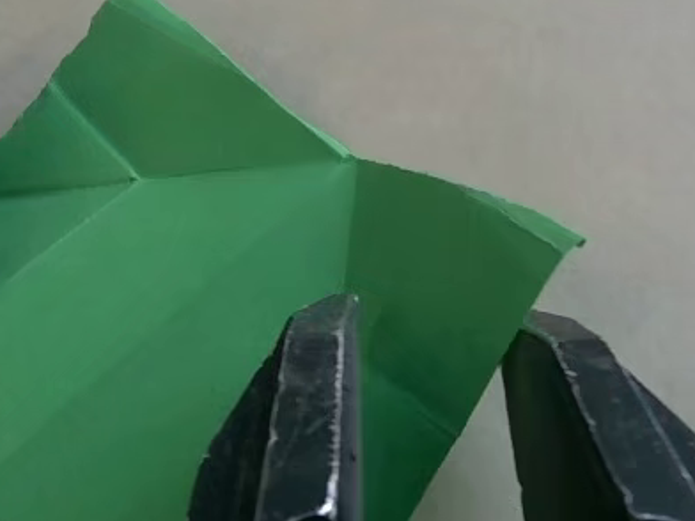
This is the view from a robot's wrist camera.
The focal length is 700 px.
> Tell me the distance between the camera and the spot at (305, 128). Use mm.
The camera is 146 mm from the spot at (305, 128).
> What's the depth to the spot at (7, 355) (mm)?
Estimated at 140 mm.
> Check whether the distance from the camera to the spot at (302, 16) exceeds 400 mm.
No
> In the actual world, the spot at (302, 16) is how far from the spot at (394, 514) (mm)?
Just about 120 mm.
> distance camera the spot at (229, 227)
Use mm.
Somewhere near 143 mm.
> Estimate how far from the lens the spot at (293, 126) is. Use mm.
Its depth is about 148 mm.
